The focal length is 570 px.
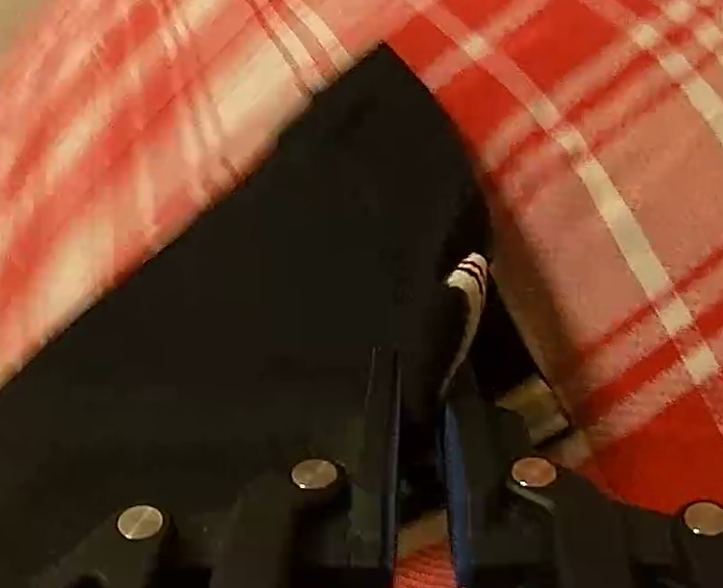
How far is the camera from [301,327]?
6.86 inches

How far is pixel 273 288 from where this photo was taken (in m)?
0.19

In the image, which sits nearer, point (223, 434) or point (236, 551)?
point (236, 551)

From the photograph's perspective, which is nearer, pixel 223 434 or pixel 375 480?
pixel 375 480

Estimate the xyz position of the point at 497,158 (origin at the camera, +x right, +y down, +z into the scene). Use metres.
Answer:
(0.040, -0.040, 0.160)

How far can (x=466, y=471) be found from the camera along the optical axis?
0.278 feet

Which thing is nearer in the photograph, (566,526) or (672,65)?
(566,526)

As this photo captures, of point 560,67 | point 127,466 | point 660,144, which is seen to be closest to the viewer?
point 660,144

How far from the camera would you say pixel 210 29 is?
321 millimetres

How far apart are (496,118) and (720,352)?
95 millimetres

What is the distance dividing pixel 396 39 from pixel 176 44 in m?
0.22

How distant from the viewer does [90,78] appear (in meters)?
0.46

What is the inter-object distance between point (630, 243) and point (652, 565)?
0.302 ft

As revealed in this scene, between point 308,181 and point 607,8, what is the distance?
118 mm

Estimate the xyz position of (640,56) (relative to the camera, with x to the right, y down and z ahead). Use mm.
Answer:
(81, -68, 139)

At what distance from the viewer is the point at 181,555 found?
0.230 feet

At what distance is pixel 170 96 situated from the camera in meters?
0.32

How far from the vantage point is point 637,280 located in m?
0.13

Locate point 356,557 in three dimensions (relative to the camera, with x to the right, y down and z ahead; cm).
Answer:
(-0.1, 3.6, 7.1)

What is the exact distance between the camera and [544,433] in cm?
13.8

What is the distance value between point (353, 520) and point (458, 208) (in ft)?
0.32

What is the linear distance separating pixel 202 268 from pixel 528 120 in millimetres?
135

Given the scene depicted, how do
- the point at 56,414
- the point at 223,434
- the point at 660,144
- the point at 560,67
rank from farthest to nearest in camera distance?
the point at 56,414, the point at 223,434, the point at 560,67, the point at 660,144
